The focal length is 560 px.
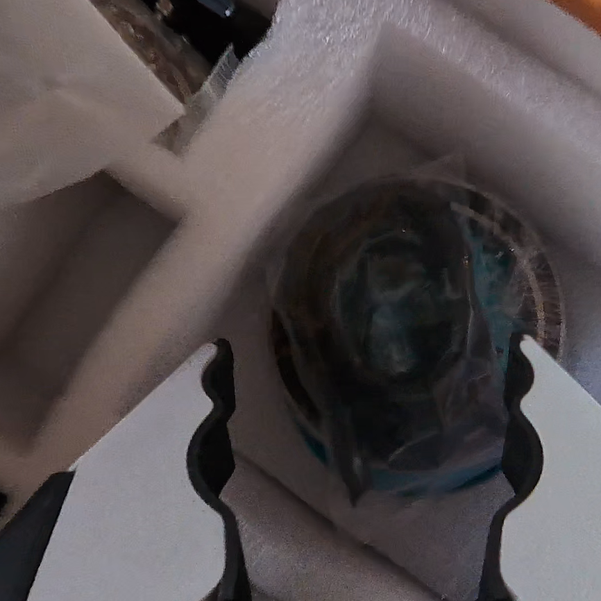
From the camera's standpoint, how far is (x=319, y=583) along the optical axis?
131 mm

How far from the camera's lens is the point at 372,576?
0.474 ft

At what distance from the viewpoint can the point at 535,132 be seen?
0.145m

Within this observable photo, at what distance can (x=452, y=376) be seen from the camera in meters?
0.149

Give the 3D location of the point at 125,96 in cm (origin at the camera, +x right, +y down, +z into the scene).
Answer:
(-3.5, -4.1, 13.3)

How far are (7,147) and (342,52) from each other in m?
0.080

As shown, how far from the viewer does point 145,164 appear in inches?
6.07

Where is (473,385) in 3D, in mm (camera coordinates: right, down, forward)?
(49, 25, 151)

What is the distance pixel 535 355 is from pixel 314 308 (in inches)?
2.58

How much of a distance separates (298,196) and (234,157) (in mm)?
21

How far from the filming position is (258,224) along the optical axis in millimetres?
154

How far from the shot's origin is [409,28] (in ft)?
0.494

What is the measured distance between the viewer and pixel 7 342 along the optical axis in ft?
0.640
